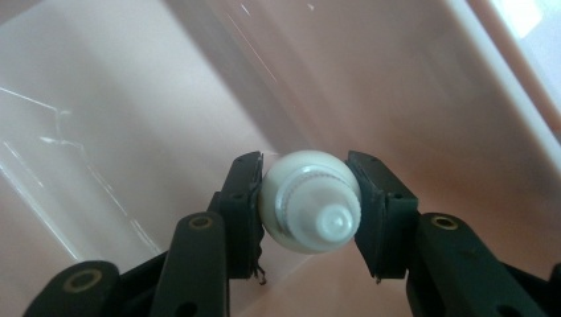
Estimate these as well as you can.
Tell me which of the spot at pixel (340, 215) and the spot at pixel (129, 217) sits nearer to the lens.
spot at pixel (340, 215)
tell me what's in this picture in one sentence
a black two-fingered gripper is holding what looks like a small white bottle, with shiny pale pinkish surfaces behind it.
I want to know how far the spot at pixel (132, 71) is from the camera. Answer in inches.
6.3
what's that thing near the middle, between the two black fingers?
it looks like a small white bottle with a narrow, rounded tip.
Estimate the camera's range to the bottle at (311, 201). Answer in inches.
3.0
What's the distance from my viewpoint to the spot at pixel (73, 190)? Answer in inches.
6.1
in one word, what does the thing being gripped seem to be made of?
plastic
